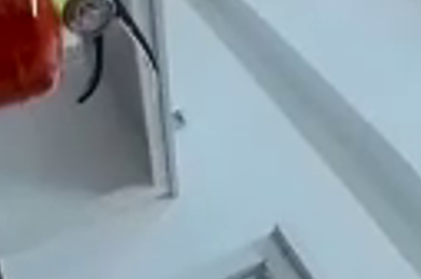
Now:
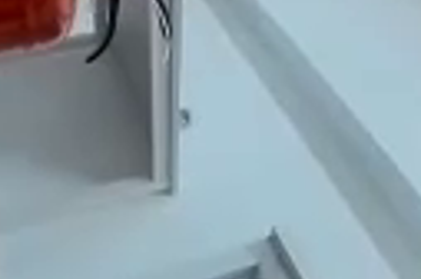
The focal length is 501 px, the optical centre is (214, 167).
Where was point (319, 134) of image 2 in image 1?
[312, 122]
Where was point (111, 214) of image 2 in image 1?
[116, 224]
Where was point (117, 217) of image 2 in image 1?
[122, 226]
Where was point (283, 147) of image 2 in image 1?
[278, 139]
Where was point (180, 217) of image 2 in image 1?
[184, 220]
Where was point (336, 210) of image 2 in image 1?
[336, 196]
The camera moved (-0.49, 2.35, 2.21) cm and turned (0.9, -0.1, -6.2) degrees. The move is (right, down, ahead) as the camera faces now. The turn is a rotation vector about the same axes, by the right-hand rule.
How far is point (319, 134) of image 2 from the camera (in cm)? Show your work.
In image 1: (312, 122)
Lens distortion: small
Corrected for the turn = (312, 122) rotated by (-0.9, 0.1, 6.2) degrees = (317, 141)
Parallax in y = 141 − 134 = 7 px, too small to triangulate
Estimated depth ≈ 198.1 cm
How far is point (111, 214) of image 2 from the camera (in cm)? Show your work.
In image 1: (116, 224)
Lens distortion: small
Corrected for the turn = (116, 224) rotated by (-0.9, 0.1, 6.2) degrees = (111, 221)
Parallax in y = 221 − 214 = 7 px, too small to triangulate
Estimated depth ≈ 165.5 cm
